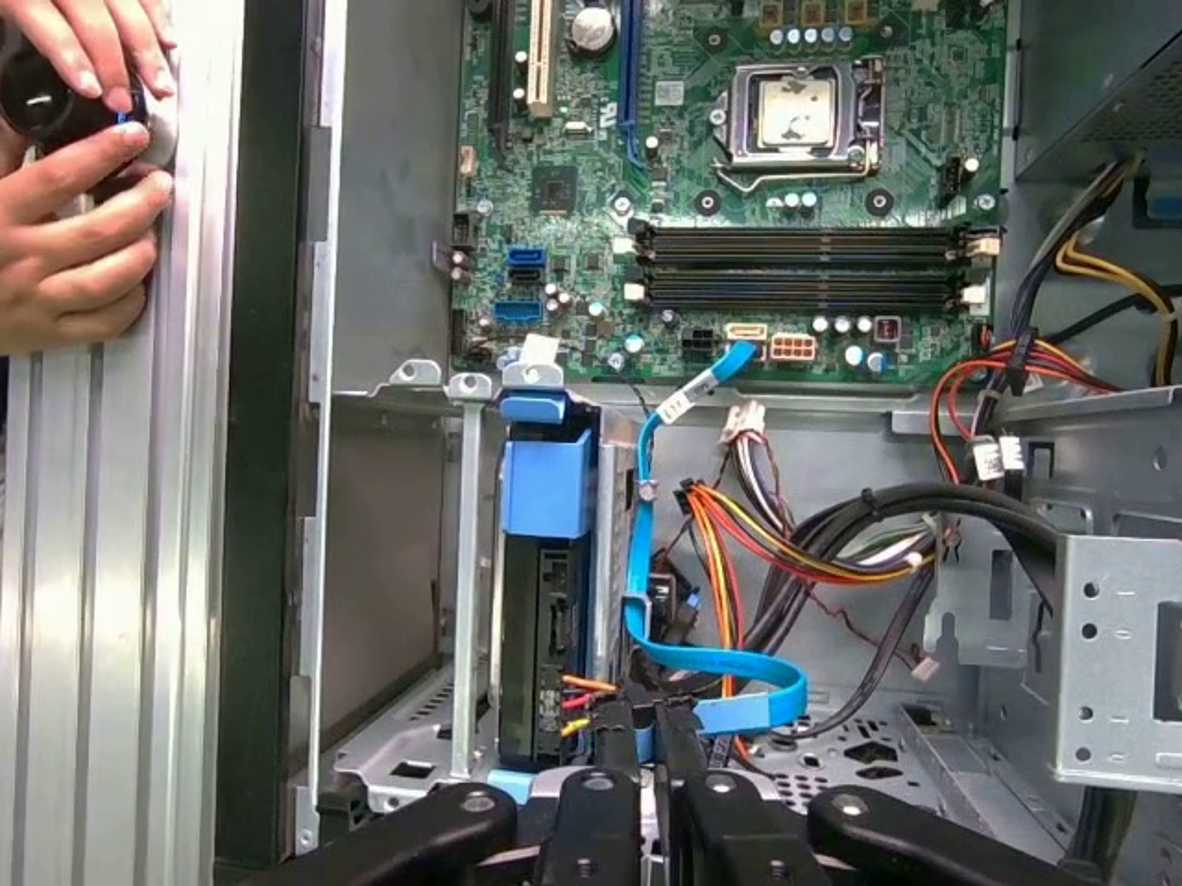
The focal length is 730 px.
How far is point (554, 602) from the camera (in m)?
0.210
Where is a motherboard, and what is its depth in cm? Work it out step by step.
Pixel: (695, 176)
Opposite edges: (458, 186), (997, 194)
Size in pixels = √((997 − 458)² + (194 − 186)²) = 539 px
Physical size ≈ 24.8 cm
Distance = focal length × physical size / size in pixels = 730 × 24.8 / 539 = 33.6 cm
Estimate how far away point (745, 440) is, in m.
0.330
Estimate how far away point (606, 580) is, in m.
0.215
